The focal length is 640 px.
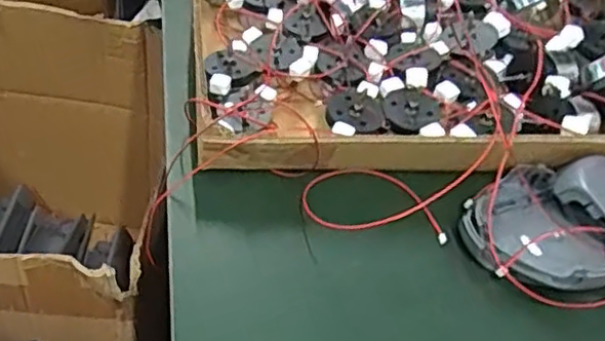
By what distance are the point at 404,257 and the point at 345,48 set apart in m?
0.155

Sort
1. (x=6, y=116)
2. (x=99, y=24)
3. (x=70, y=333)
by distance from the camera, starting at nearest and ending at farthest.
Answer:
(x=70, y=333), (x=99, y=24), (x=6, y=116)

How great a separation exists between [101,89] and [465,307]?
692 mm

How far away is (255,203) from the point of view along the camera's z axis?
44.7 cm

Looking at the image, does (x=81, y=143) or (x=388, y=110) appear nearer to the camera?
(x=388, y=110)

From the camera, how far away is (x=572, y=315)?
42.8 cm

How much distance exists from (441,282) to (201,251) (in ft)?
0.491

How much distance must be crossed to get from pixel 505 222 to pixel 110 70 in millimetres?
640

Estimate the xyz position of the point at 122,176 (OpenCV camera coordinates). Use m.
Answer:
(-0.315, 0.009, 1.084)

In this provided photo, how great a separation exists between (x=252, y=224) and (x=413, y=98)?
0.140m

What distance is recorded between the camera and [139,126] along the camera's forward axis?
38.95 inches

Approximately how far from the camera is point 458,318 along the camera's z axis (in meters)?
0.416

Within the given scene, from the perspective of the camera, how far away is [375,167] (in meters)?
0.465

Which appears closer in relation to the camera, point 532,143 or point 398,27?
point 532,143

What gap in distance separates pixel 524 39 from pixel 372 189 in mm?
163

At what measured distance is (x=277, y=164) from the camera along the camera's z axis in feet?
1.453

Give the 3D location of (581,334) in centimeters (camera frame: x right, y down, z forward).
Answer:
(15.5, 9.6, 42.2)

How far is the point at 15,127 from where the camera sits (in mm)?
1022

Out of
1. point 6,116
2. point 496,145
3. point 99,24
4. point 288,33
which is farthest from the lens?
point 6,116

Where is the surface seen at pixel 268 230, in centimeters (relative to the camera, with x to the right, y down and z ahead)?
(-2.5, 4.0, 43.0)

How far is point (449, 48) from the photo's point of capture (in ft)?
1.682

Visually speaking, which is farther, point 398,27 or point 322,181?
point 398,27

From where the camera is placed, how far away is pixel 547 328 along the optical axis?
0.422 metres
